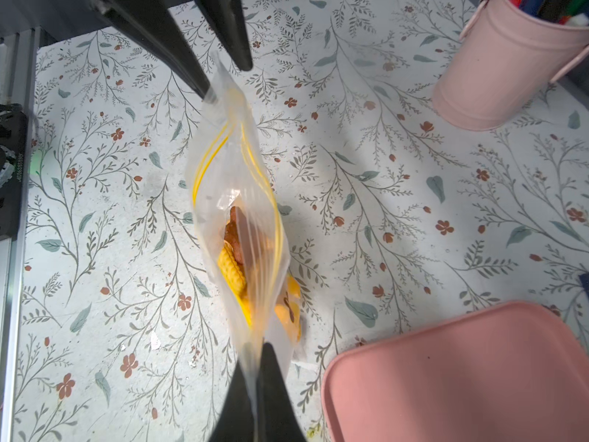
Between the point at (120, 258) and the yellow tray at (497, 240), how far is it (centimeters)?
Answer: I don't see the yellow tray anywhere in the frame.
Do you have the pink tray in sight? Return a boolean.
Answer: true
